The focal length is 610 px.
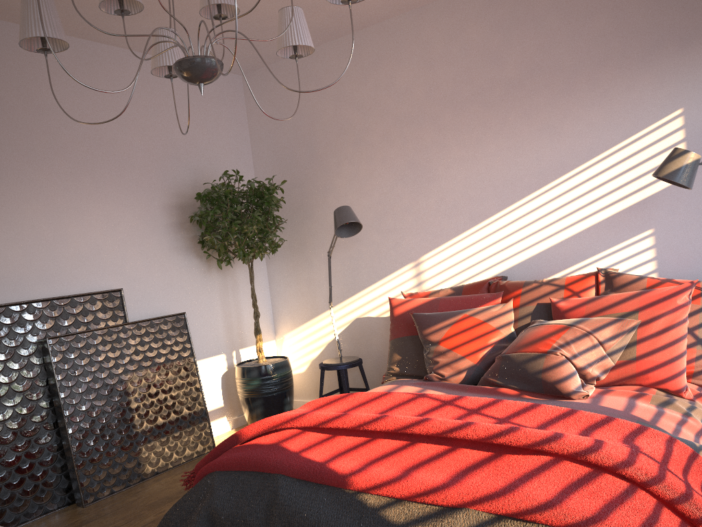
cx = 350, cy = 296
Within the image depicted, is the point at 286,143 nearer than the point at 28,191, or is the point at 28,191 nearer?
the point at 28,191

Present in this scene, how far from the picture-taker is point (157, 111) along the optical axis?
448cm

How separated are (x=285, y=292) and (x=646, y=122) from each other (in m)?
3.02

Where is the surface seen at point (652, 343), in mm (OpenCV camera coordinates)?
(1439, 221, 2892)

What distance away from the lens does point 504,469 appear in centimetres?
198

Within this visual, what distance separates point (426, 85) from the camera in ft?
13.8

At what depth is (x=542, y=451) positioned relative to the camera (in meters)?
2.03

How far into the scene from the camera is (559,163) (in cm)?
377

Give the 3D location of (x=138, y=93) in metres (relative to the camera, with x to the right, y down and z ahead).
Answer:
(-1.53, -1.46, 4.36)

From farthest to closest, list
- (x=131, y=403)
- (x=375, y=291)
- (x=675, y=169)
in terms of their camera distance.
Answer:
(x=375, y=291) → (x=131, y=403) → (x=675, y=169)

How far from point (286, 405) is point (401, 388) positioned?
5.31 ft

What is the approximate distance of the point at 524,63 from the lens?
12.5 feet

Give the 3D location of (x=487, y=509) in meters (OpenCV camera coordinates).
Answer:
(0.42, 0.65, 1.87)

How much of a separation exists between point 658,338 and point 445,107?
2.13m

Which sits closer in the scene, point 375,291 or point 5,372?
point 5,372

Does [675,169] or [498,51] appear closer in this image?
[675,169]

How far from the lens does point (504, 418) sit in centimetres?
235

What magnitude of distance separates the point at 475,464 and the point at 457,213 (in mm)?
2439

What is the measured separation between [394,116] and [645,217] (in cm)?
185

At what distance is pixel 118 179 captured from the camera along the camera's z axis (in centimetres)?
419

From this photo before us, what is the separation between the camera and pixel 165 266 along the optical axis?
176 inches

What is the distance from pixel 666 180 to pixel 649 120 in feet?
1.95

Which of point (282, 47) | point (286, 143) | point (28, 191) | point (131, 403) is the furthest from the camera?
point (286, 143)
